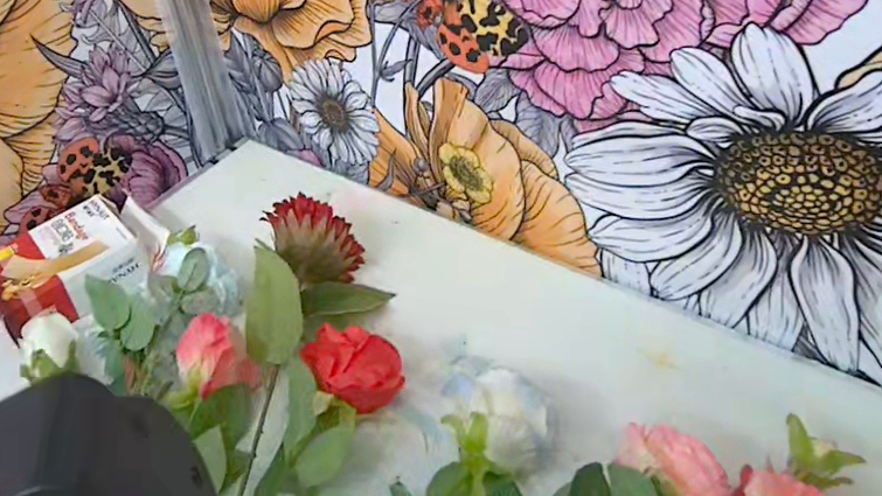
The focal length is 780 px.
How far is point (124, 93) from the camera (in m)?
0.850
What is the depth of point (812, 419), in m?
0.530
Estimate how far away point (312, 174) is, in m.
0.836
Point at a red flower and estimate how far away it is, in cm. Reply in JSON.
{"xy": [349, 361], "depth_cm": 56.5}
